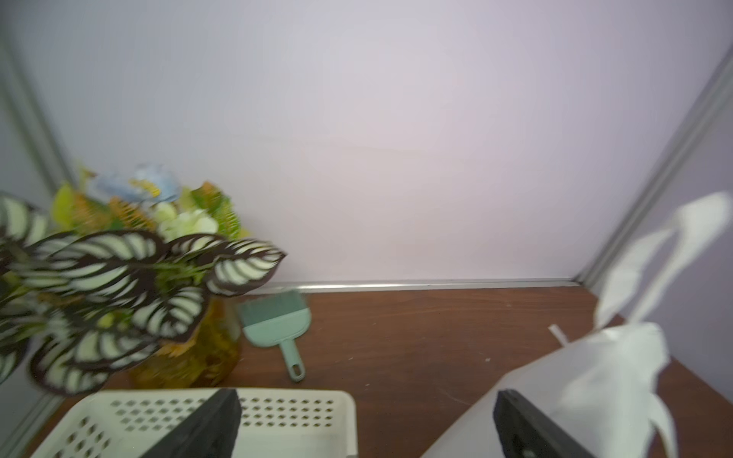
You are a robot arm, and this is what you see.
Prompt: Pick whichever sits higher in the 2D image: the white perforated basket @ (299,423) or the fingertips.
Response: The fingertips.

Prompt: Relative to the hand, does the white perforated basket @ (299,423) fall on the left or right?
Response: Left.

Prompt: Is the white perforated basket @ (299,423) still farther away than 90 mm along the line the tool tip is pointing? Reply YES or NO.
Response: YES.

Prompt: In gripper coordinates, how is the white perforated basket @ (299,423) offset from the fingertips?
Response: Left 88 mm, down 256 mm, forward 140 mm.

